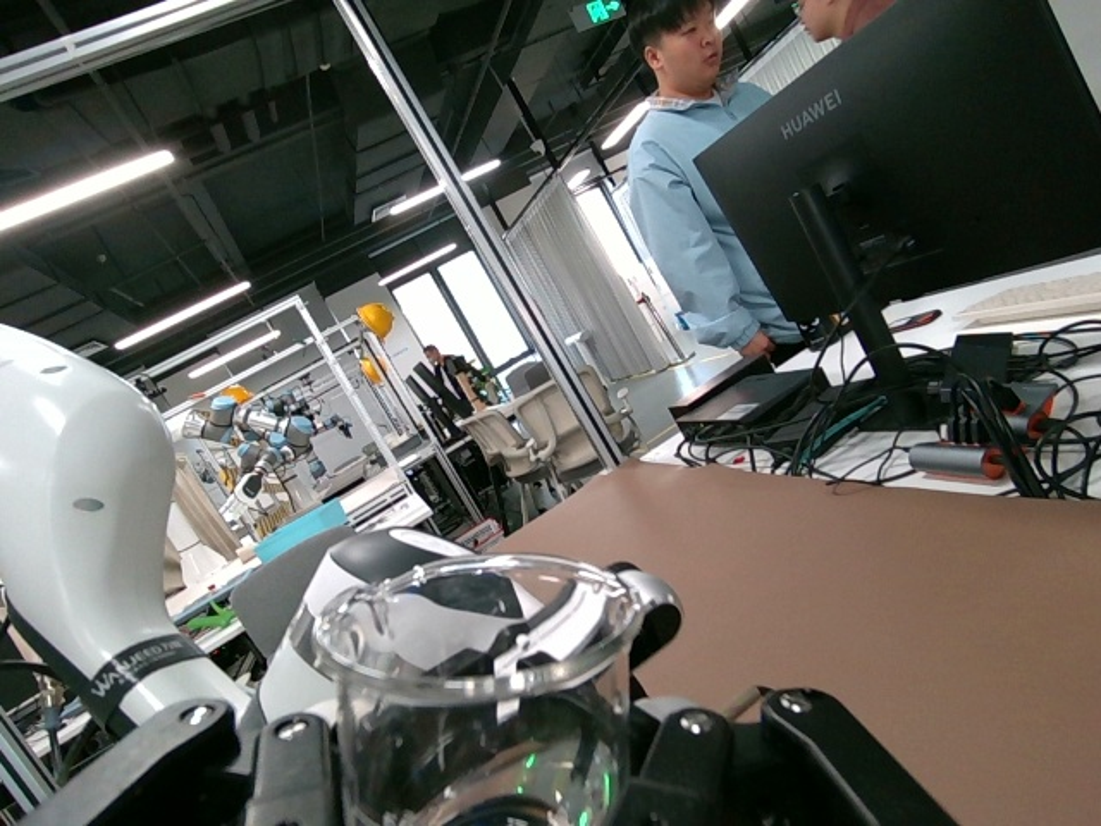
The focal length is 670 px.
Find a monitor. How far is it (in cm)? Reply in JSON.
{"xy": [934, 147], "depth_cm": 72.5}
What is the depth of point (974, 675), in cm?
42.5
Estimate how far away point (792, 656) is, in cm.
53.7
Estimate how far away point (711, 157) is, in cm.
103.3
